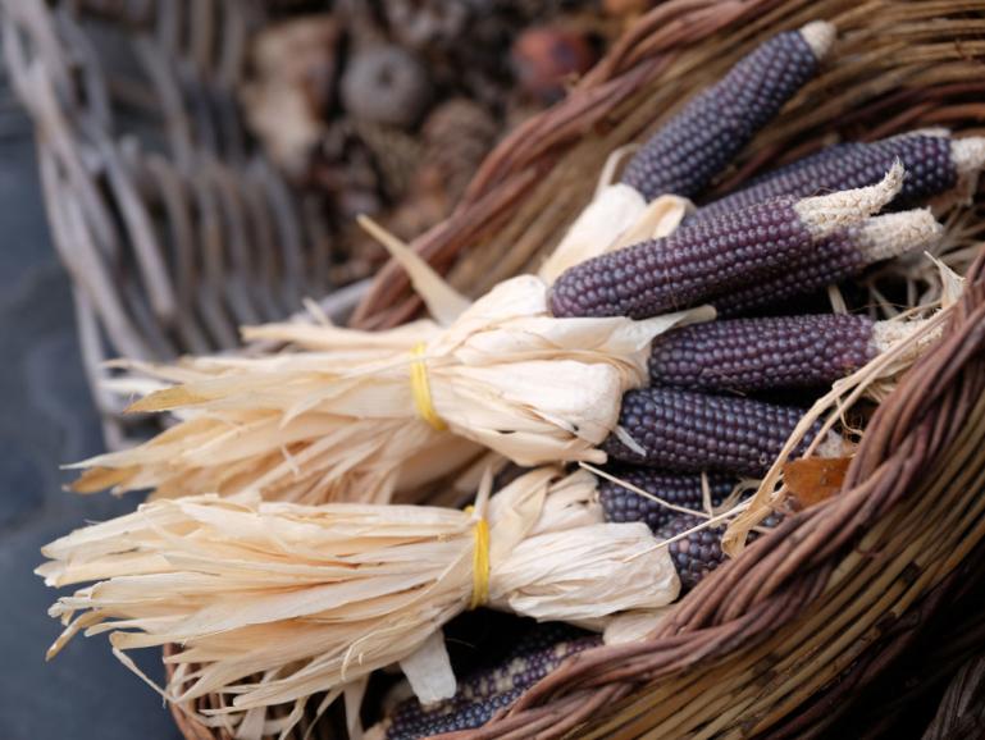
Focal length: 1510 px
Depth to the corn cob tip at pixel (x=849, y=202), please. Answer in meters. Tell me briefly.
0.401 m.
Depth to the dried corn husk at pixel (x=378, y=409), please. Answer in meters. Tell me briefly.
0.450 m.
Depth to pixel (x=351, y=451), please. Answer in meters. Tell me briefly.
0.459 m.
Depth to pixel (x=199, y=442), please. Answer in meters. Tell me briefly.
0.457 m.
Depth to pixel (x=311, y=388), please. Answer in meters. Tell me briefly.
0.449 m.
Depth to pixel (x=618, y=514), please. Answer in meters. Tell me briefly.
0.427 m.
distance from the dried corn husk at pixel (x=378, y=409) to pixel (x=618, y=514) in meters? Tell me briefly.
About 0.079 m, straight-line.
